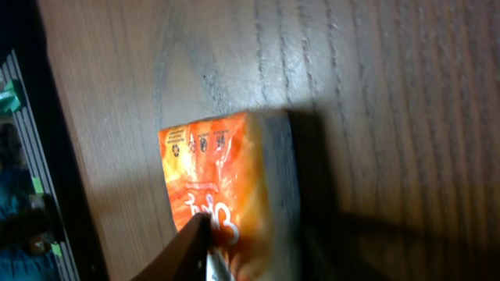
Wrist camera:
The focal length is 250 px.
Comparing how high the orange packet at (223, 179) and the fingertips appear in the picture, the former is higher.
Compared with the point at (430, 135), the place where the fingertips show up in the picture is lower.
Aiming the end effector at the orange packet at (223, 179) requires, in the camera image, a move up.
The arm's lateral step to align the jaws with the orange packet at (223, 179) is 0.7cm to the left.
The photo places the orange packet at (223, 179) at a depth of 7.4cm.
